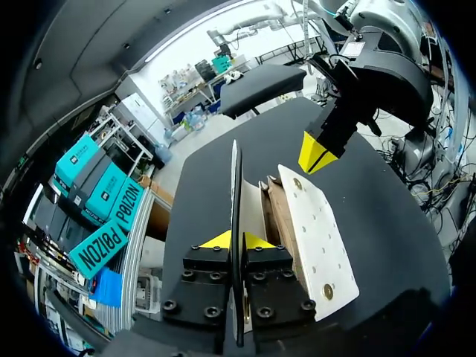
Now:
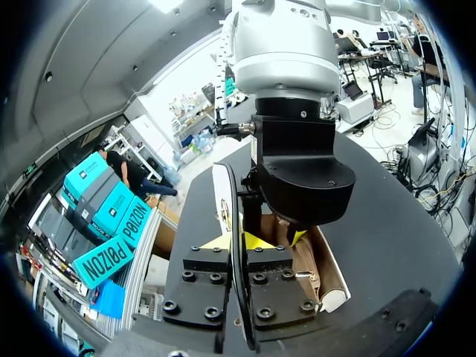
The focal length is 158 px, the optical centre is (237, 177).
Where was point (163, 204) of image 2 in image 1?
[155, 183]
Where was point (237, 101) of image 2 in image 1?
[232, 79]
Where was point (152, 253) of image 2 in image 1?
[146, 235]
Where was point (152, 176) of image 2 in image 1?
[143, 154]
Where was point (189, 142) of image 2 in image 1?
[180, 119]
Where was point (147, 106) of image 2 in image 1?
[139, 84]
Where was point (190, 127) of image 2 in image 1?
[182, 104]
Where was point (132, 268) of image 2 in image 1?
[126, 252]
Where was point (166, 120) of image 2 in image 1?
[158, 98]
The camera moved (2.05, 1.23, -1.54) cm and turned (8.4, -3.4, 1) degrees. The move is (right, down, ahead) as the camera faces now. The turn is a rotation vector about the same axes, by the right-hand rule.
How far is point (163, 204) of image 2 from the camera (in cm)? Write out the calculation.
Same point in image 1: (155, 183)
Lens distortion: too large to triangulate
Depth by eye: about 114.5 cm
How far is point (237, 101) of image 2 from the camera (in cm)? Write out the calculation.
Same point in image 1: (232, 79)
Lens distortion: too large to triangulate
Depth by eye: about 194.4 cm
